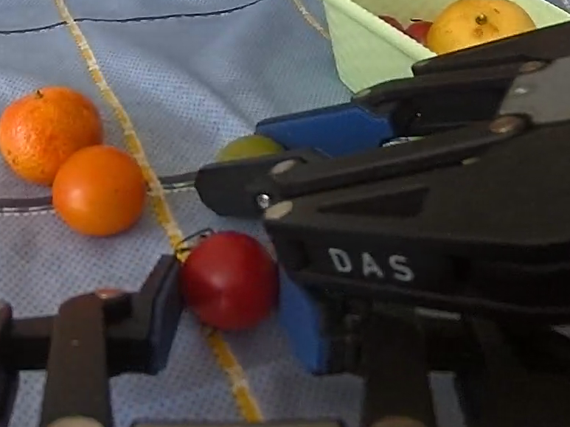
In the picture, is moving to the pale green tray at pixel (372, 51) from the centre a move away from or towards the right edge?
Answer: towards
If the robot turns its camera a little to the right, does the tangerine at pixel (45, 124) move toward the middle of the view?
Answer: no
